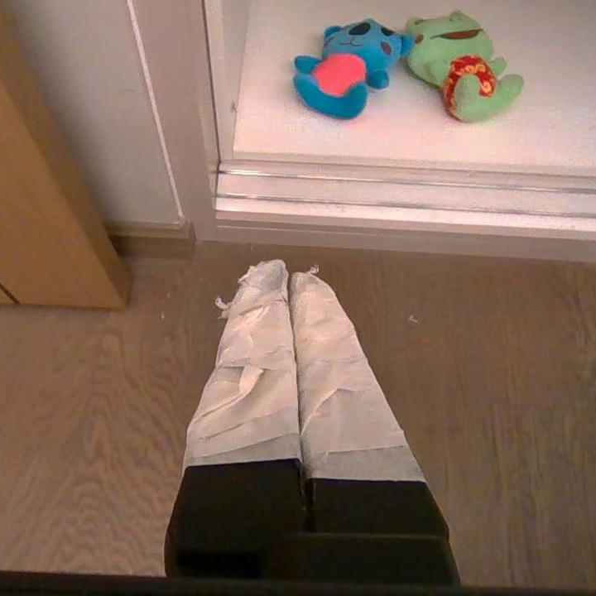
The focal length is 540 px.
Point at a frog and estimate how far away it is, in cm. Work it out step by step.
Position in the image: (453, 60)
Opposite edges: (434, 85), (487, 35)
Size in the image = √((487 - 434)² + (85 - 35)²) = 73 px
Actual size ≈ 10.1 cm
Depth = focal length · actual size / size in the image = 540 · 10.1 / 73 = 74.7 cm
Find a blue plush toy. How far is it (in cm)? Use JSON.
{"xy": [365, 46], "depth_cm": 74.0}
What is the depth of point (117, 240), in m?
0.767
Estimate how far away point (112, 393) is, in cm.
70.9
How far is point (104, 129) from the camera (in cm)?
57.9
